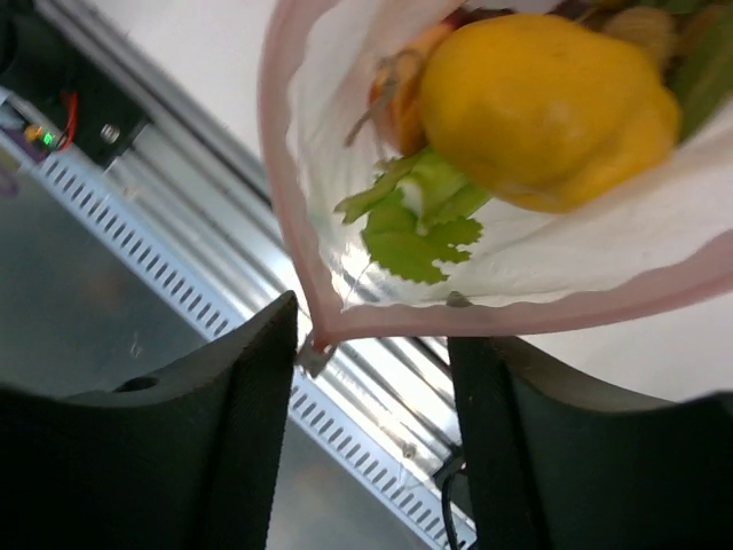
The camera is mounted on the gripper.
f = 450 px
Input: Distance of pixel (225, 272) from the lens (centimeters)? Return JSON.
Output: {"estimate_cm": 43.6}
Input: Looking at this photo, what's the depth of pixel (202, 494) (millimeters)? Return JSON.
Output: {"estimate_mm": 75}
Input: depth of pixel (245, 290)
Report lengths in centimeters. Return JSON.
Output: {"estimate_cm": 43.3}
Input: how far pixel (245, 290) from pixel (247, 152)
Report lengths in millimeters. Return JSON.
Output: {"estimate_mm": 131}
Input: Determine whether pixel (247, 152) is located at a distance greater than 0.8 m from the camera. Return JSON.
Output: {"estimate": false}
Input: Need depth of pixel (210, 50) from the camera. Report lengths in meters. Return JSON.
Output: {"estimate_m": 0.424}
